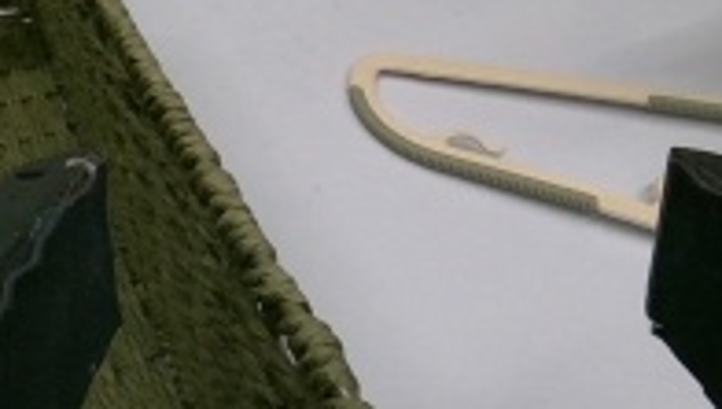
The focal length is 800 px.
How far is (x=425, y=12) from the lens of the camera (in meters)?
0.416

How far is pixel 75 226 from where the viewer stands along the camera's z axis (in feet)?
0.295

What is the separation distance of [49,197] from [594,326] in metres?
0.225

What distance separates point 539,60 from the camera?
39.2 cm

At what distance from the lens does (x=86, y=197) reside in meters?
0.092

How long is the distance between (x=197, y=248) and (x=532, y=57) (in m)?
0.270

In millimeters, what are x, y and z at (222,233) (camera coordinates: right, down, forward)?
(-25, 5, 143)

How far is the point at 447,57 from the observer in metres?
0.389

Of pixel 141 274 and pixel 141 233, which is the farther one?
pixel 141 274

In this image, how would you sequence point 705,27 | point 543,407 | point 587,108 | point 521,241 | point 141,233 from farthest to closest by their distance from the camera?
point 705,27, point 587,108, point 521,241, point 543,407, point 141,233

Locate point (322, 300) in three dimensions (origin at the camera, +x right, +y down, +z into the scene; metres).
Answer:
(-0.014, 0.033, 0.276)

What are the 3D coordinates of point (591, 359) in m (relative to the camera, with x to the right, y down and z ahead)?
(0.076, 0.051, 0.268)

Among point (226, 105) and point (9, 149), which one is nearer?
point (9, 149)

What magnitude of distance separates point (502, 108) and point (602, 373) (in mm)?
140

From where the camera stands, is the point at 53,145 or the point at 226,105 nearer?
the point at 53,145

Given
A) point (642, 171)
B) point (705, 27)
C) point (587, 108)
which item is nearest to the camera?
point (642, 171)

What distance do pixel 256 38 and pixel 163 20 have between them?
4.9cm

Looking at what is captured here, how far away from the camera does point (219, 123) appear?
1.115ft

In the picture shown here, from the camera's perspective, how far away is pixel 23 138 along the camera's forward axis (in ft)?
1.065

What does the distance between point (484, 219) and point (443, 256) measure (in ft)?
0.088

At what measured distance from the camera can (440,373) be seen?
0.258m

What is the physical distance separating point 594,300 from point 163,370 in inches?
5.93

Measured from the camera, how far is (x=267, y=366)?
0.143m
